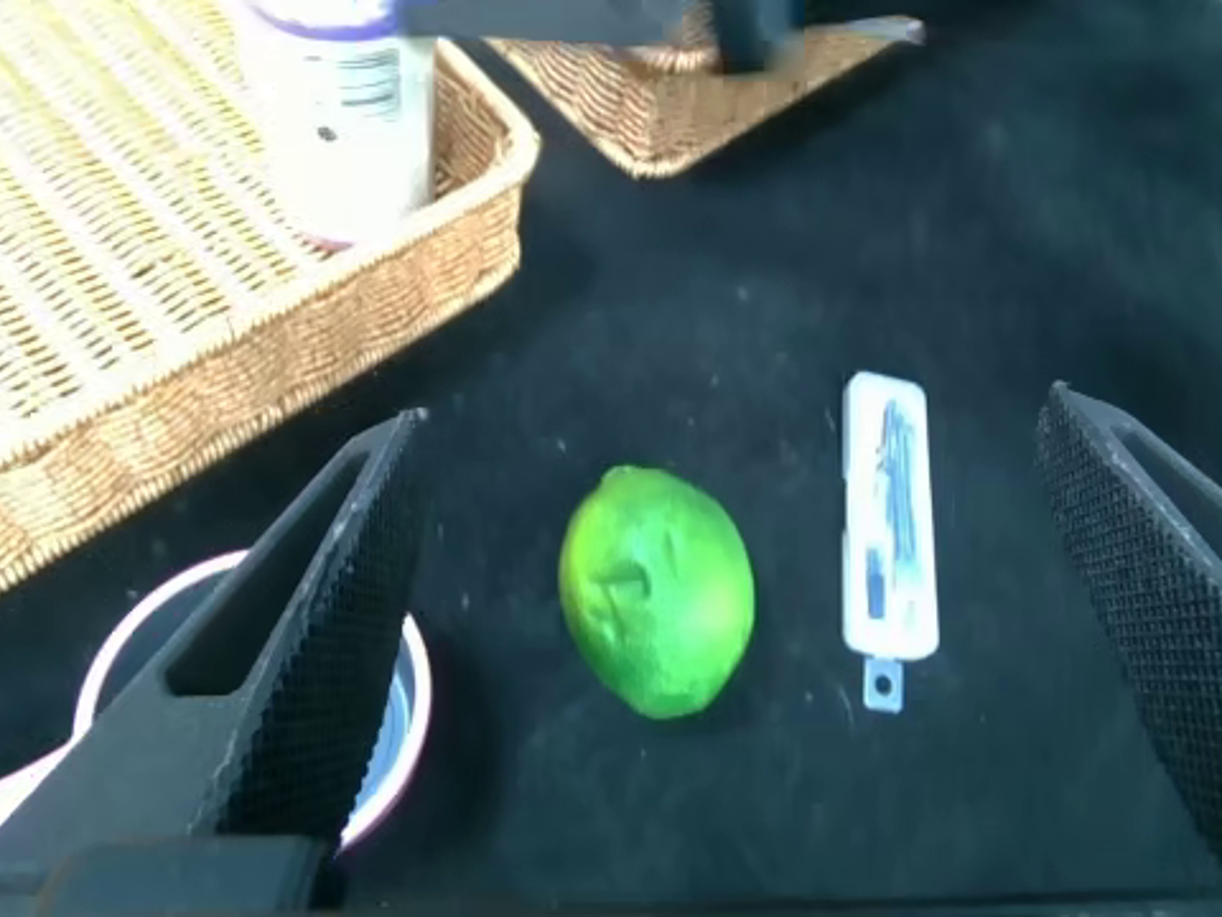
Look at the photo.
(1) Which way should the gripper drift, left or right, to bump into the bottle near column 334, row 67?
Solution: left
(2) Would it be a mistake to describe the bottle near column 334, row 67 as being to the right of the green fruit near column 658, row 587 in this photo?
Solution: yes
